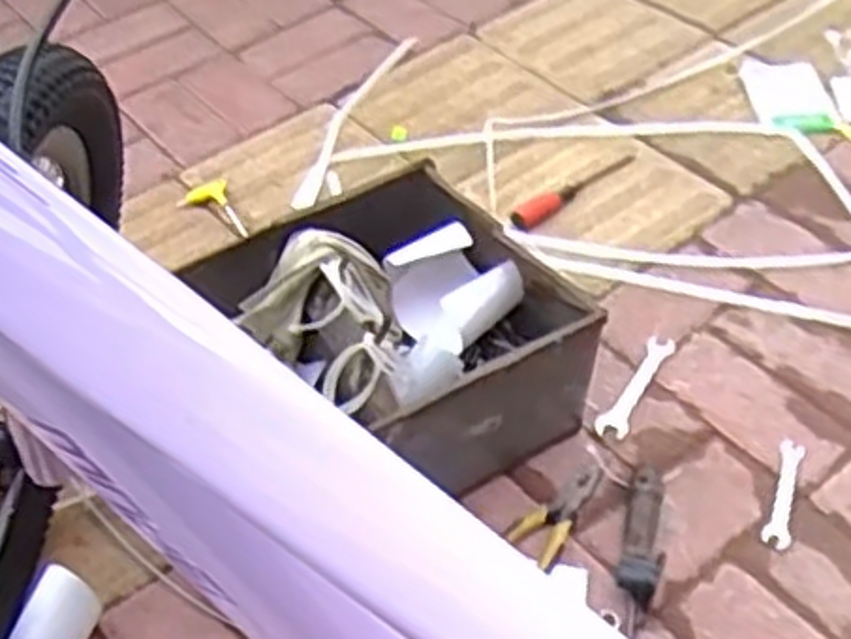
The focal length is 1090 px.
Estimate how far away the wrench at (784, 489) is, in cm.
102.0
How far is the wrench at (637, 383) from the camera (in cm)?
112.0
